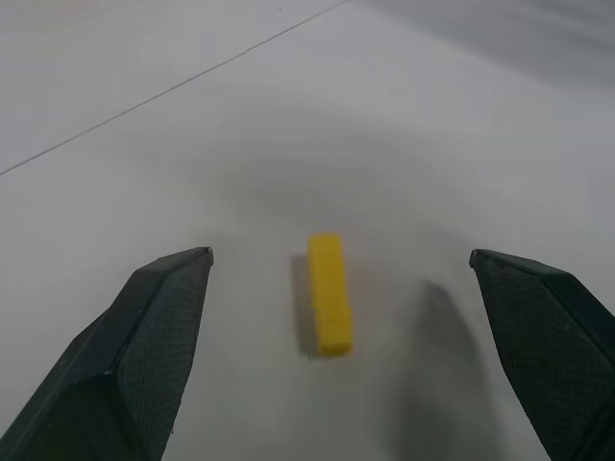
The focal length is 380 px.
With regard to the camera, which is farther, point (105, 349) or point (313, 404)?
point (313, 404)

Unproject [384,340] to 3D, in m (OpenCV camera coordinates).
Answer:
(0.021, 0.030, 0.104)

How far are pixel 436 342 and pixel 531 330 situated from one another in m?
0.032

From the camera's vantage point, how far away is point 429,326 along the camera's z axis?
10.6 centimetres

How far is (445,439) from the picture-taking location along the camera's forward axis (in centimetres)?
8.8

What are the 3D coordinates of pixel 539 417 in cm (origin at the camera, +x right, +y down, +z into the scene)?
(4.4, 3.5, 7.1)

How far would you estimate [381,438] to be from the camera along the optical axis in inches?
3.50

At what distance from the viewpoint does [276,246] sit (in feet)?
0.395

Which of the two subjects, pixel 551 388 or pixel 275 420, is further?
pixel 275 420

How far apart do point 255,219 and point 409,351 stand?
2.48 inches

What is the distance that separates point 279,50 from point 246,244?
127 mm

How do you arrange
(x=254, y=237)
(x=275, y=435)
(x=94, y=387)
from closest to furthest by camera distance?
(x=94, y=387), (x=275, y=435), (x=254, y=237)

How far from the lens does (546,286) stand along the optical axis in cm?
7.1

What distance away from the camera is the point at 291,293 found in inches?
4.37

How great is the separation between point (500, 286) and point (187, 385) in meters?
0.079

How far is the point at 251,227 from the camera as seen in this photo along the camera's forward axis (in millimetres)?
124

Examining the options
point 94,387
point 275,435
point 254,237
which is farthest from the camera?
point 254,237

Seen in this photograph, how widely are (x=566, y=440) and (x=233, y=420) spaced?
68mm

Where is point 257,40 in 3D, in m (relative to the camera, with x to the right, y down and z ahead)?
(-0.027, -0.102, 0.199)

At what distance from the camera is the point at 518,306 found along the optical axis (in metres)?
0.080

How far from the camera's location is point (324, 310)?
0.097 meters

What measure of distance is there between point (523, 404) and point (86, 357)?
8.2 cm
